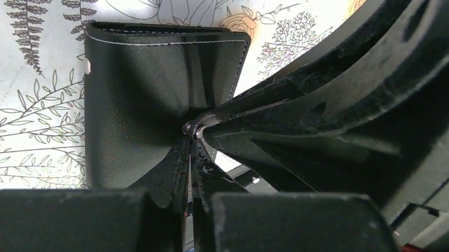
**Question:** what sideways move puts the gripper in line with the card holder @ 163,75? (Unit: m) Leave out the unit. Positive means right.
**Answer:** -0.011

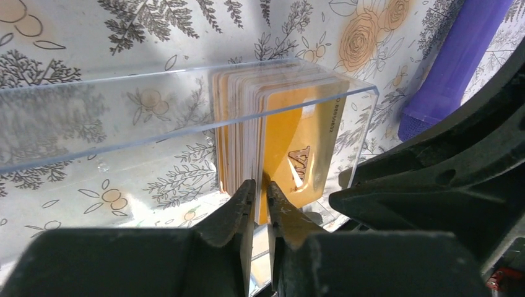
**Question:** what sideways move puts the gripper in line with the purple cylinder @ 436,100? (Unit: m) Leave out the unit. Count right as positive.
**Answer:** 0.165

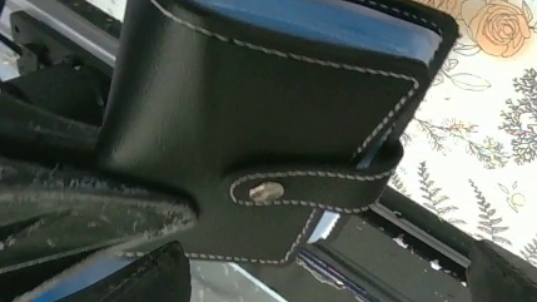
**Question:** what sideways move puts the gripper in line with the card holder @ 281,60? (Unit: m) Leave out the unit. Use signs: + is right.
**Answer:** -0.011

